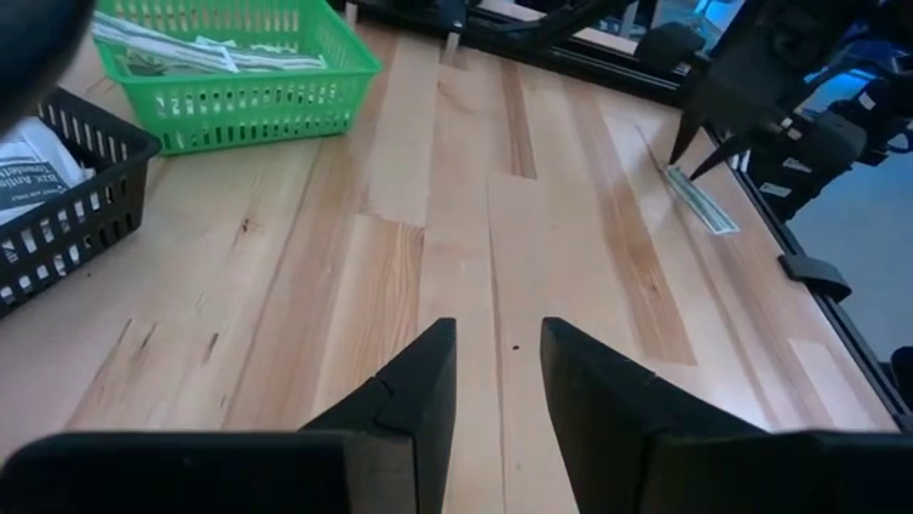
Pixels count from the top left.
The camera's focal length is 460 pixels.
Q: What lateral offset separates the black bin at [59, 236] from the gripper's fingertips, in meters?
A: Around 0.177 m to the left.
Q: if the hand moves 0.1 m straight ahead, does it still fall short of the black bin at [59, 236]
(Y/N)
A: N
